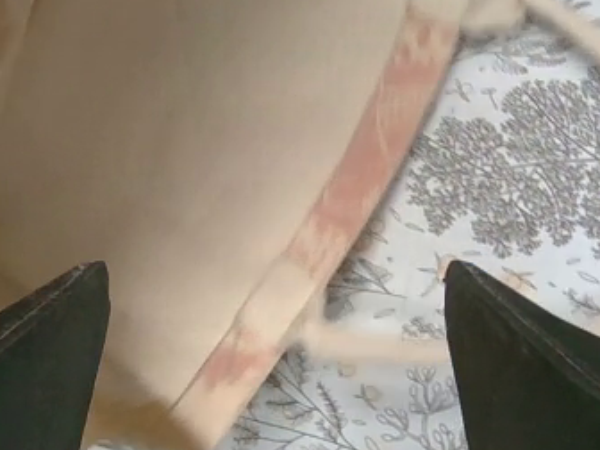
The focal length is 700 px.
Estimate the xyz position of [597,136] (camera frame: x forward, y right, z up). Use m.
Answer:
(0.326, 0.138, 0.041)

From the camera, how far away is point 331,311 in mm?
365

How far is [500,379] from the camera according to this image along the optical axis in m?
0.116

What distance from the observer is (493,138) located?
0.342 metres

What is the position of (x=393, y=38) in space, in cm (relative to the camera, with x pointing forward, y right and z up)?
(33.7, 4.5, 9.1)

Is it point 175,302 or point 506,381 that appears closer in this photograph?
point 506,381

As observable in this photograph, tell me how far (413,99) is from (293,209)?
0.260 ft

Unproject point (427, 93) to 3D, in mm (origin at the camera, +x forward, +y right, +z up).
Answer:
(339, 62, 64)

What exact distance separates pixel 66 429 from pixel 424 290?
24.7 cm

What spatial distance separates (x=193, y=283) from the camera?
338 millimetres

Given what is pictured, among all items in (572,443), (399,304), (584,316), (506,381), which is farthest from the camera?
(399,304)

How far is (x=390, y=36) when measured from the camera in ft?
1.107

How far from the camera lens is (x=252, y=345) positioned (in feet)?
1.082

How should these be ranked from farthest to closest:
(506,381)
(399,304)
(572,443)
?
(399,304) → (506,381) → (572,443)

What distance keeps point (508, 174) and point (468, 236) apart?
0.035 meters

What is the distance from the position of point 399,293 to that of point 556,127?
0.110 metres

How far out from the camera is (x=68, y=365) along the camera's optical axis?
4.88 inches

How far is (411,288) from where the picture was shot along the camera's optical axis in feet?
1.151

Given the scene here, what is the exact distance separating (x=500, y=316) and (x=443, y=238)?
235 millimetres

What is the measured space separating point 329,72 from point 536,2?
0.346ft

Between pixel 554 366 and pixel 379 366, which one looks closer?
pixel 554 366

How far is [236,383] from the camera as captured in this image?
0.323 meters

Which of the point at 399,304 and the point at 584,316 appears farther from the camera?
the point at 399,304
